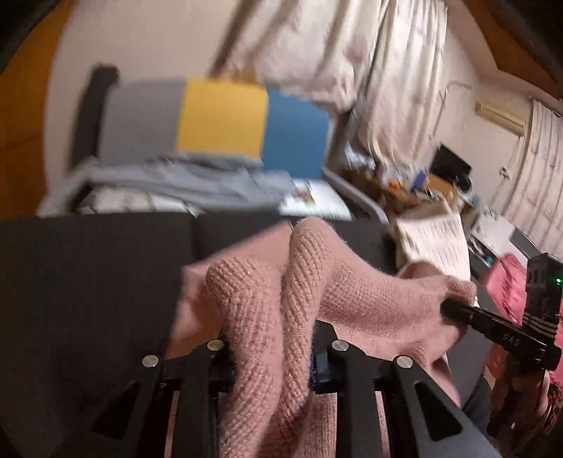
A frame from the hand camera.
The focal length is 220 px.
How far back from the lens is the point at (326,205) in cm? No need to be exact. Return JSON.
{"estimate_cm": 90}
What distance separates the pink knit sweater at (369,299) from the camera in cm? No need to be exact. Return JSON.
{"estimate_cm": 12}
